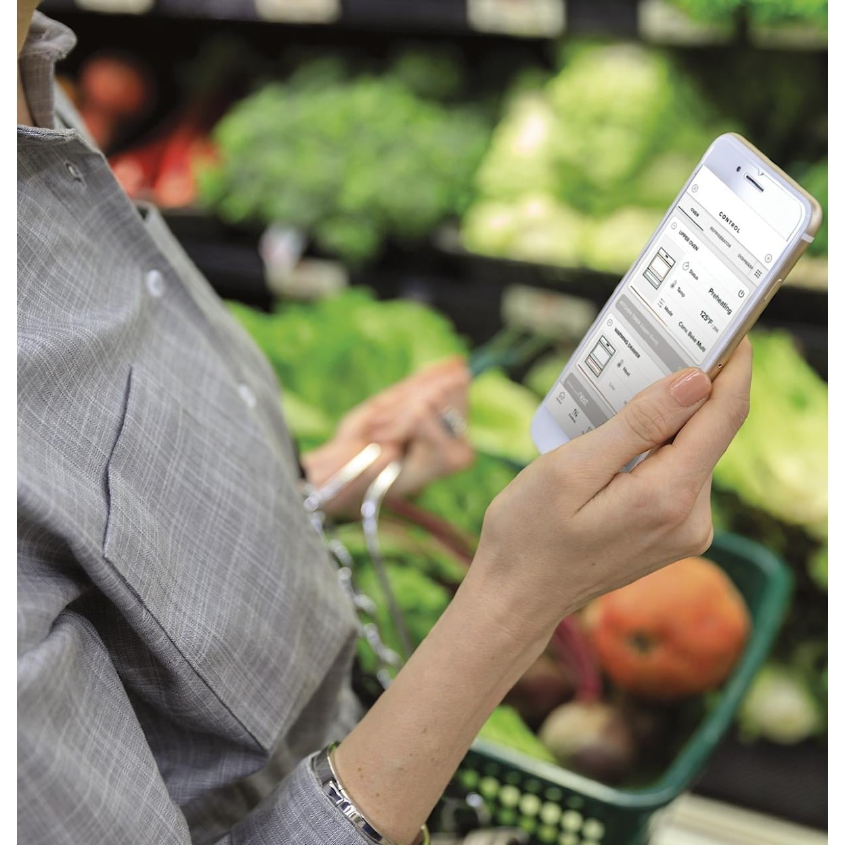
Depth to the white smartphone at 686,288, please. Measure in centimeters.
About 54.6 centimeters from the camera.
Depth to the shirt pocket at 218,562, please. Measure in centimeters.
About 58.1 centimeters from the camera.
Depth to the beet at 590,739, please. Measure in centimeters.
About 84.4 centimeters from the camera.
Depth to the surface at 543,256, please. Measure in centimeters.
About 116.5 centimeters from the camera.
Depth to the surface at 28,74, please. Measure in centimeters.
About 60.6 centimeters from the camera.
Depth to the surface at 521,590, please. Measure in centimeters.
About 54.7 centimeters from the camera.
